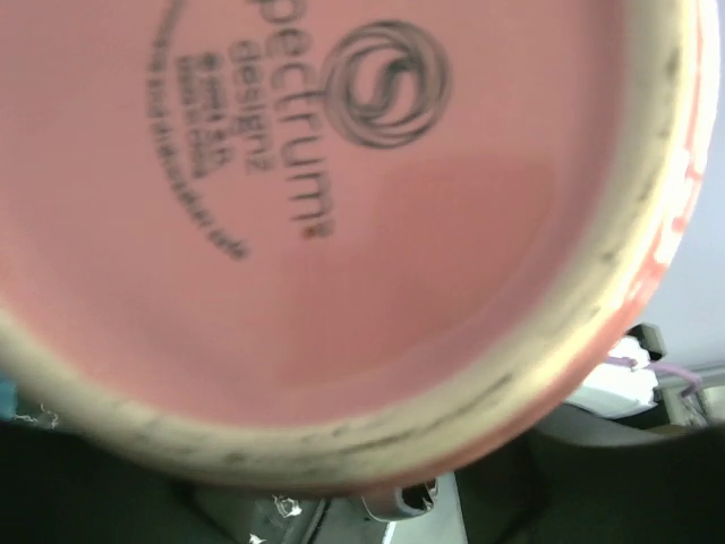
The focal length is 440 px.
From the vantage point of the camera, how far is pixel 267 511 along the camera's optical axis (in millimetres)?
542

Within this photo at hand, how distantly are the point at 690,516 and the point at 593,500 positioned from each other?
0.017 metres

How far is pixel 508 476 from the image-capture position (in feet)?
0.256

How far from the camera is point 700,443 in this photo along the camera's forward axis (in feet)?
0.128

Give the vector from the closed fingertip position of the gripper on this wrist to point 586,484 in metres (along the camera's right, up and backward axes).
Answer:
(0.029, -0.006, 0.095)

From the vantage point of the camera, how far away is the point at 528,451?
70 millimetres

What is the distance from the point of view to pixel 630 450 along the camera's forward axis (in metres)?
0.045

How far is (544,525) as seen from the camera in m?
0.068

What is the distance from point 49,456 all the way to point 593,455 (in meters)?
0.059

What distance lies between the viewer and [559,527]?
6.4 cm

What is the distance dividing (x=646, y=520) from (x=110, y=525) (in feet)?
0.210

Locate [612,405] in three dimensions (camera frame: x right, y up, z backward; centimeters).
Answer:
(23.0, -11.9, -40.5)

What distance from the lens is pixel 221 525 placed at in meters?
0.091

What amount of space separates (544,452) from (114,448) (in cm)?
5.6

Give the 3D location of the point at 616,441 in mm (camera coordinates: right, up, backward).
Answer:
(28, -18, -49)

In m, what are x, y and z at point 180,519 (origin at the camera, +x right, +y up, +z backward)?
(-0.030, -0.040, -0.071)

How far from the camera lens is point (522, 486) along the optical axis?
0.071 meters

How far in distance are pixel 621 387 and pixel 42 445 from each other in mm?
445
